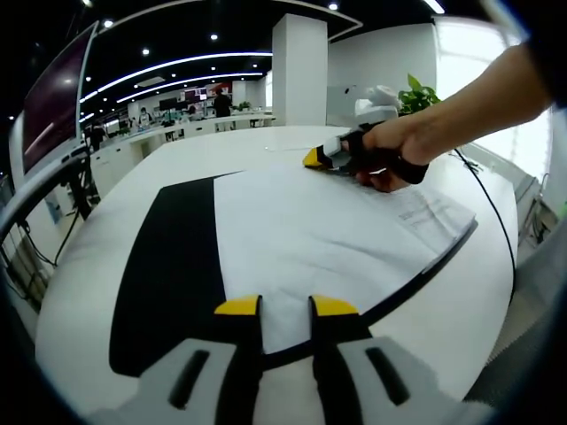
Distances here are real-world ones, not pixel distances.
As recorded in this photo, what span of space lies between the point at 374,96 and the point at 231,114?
4773 mm

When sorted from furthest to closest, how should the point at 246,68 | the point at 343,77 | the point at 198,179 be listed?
1. the point at 246,68
2. the point at 343,77
3. the point at 198,179

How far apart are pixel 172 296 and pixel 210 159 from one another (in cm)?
39.1

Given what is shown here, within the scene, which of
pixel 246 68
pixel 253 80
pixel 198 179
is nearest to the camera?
pixel 198 179

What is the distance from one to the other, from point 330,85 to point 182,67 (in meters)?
4.658

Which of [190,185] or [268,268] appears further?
[190,185]

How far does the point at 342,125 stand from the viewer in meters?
3.170

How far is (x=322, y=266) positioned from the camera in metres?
0.143

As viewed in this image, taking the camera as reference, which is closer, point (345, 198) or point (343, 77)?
point (345, 198)

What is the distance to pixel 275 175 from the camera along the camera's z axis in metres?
0.309

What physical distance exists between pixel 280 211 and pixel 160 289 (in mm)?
153

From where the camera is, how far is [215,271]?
0.471 ft

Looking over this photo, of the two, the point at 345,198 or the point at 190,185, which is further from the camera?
the point at 190,185

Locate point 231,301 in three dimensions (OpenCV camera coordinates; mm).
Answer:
(-32, 54, 100)

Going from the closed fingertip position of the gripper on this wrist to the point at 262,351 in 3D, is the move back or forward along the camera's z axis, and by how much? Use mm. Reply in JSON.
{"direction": "back", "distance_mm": 28}

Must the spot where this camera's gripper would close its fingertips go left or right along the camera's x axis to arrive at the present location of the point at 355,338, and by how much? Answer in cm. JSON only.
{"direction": "right", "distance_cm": 2.8}

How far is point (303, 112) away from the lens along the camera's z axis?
2.623 metres

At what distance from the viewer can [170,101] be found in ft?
12.884

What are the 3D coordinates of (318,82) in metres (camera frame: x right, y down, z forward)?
(0.524, -2.070, 2.430)

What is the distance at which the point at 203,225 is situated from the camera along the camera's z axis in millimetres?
199

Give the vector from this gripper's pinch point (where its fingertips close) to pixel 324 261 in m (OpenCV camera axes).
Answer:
(0.029, -0.018, 0.032)

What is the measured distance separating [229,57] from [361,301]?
6.685 meters

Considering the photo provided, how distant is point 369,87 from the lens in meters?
2.415

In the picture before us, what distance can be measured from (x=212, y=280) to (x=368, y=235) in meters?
0.149

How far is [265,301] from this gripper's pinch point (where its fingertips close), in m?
0.018

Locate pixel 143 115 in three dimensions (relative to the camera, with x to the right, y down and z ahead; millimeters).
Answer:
(-4084, -2788, 3662)

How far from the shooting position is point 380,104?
0.217 meters
